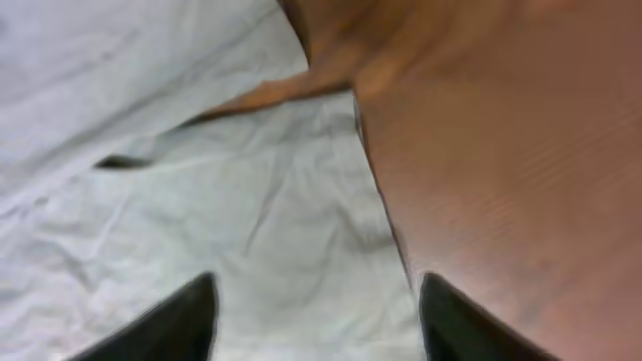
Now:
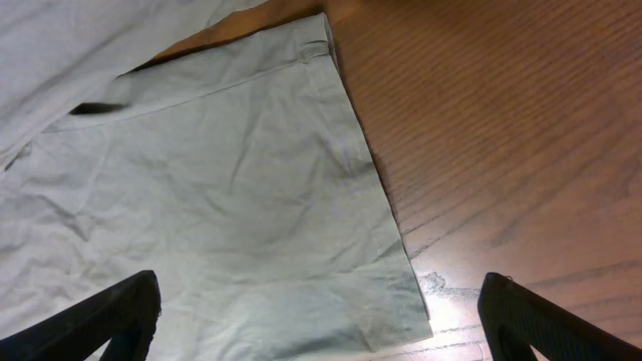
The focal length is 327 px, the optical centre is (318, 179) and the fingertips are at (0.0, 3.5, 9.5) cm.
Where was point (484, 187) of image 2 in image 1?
[504, 267]
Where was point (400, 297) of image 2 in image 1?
out of view
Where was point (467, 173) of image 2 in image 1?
[488, 255]
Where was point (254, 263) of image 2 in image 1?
[265, 326]
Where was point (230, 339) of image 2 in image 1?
out of view
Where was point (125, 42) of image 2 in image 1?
[157, 108]
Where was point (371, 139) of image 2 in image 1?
[392, 213]
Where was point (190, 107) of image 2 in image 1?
[213, 169]
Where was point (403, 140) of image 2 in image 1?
[425, 217]
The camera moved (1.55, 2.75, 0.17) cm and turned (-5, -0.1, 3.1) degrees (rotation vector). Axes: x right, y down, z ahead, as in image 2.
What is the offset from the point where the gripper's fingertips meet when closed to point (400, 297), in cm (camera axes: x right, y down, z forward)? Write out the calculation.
In image 1: out of view, so can't triangulate
Estimated depth ≈ 24.2 cm
Right of the camera = (x - centre x) · depth / focal length = (400 - 318) · 24.2 / 327 = 6.1 cm
Down from the camera = (y - centre y) · depth / focal length = (297 - 179) · 24.2 / 327 = 8.7 cm
From the fingertips = (right, down, depth) - fingertips = (6.1, 8.7, 24.2) - (0.0, 3.5, 9.5) = (6.1, 5.2, 14.7) cm
Between the fingers? no
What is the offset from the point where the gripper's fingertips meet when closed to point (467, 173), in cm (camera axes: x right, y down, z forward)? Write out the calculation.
In image 1: (488, 255)
Lens distortion: small
Corrected for the turn = (488, 255) rotated by (5, 0.1, -3.1) degrees = (489, 216)
Disparity in y = 216 - 173 = 43 px
Pixels from centre = 216 - 179 = 37 px
Depth = (focal length · move down - pixels from centre · move ahead) / disparity = (327 · 2.75 - 37 · 0.17) / 43 = (899.25 - 6.29) / 43 = 892.96 / 43 = 20.8 cm
Right of the camera = (x - centre x) · depth / focal length = (467 - 318) · 20.8 / 327 = 9.5 cm
Down from the camera = (y - centre y) · depth / focal length = (173 - 179) · 20.8 / 327 = -0.4 cm
From the fingertips = (right, down, depth) - fingertips = (9.5, -0.4, 20.8) - (0.0, 3.5, 9.5) = (9.5, -3.9, 11.3) cm
Between the fingers? no
